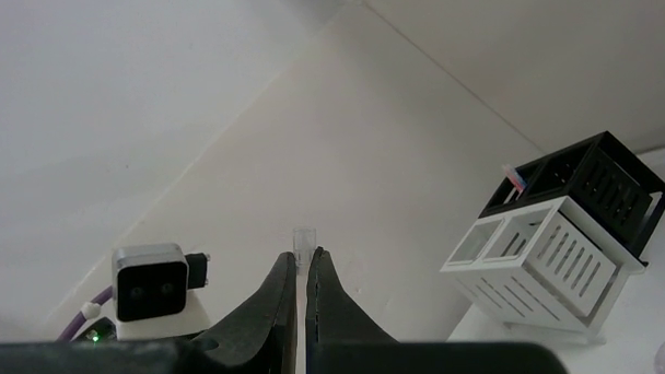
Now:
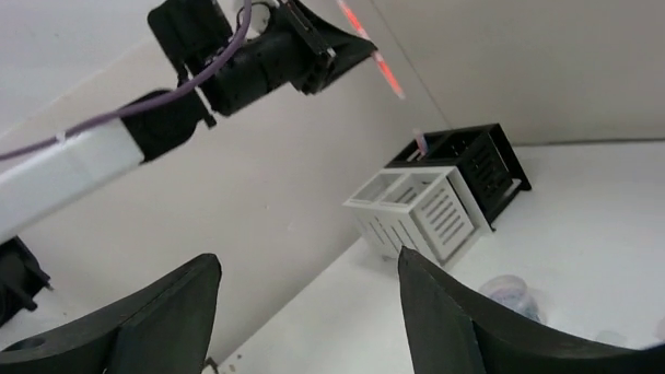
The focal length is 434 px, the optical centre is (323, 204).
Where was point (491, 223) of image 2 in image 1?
[639, 256]
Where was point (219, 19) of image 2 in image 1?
moved
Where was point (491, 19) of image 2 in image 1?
[559, 21]
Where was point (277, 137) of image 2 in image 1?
[353, 212]
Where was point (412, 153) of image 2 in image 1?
[509, 193]
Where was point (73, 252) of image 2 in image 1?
out of view
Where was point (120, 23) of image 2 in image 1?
[180, 140]
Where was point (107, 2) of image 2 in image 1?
[166, 124]
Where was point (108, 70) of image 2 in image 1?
[176, 186]
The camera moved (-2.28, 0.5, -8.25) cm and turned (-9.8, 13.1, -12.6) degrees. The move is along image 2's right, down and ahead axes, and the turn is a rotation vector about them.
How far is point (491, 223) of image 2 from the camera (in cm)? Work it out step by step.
In image 1: (639, 256)
Lens distortion: small
Without the rotation = (639, 256) rotated by (9.8, -13.1, 12.6) degrees = (496, 229)
Parallax in y = 229 - 223 = 6 px, too small to triangulate
Depth: about 67.2 cm
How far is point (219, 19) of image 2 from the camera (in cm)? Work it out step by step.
In image 1: it moved, so can't triangulate
Depth: about 41.7 cm
